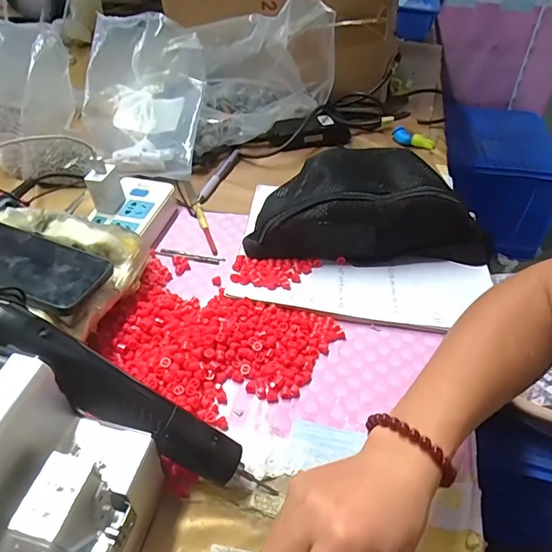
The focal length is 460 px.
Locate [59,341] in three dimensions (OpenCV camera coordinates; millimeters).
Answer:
(-149, 45, 316)

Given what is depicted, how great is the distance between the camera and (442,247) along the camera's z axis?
54.1cm

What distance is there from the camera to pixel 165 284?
524 mm

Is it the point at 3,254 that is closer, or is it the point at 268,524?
the point at 268,524

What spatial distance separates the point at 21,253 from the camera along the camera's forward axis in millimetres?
435

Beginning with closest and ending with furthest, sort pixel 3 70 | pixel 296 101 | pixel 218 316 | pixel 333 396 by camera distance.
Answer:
pixel 333 396, pixel 218 316, pixel 3 70, pixel 296 101

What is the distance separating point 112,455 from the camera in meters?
0.29

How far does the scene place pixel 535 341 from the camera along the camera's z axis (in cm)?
32.0

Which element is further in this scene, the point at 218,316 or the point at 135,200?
the point at 135,200

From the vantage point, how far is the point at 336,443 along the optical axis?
1.272 feet

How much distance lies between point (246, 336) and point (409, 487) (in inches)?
8.98

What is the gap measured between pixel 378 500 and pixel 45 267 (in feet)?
1.15

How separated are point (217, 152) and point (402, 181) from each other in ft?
1.10

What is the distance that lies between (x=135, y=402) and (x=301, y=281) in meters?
0.25

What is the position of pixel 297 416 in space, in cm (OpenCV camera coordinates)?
(1.9, 12.4, 40.4)

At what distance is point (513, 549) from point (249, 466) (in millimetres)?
339

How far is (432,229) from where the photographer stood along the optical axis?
0.53m

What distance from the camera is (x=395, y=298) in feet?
1.66

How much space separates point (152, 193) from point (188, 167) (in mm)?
69

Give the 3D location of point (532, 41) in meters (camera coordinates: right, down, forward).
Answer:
(1.192, -1.091, 2.131)

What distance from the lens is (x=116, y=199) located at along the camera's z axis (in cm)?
57.5

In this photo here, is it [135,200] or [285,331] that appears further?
[135,200]

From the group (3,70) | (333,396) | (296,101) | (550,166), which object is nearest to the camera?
(333,396)
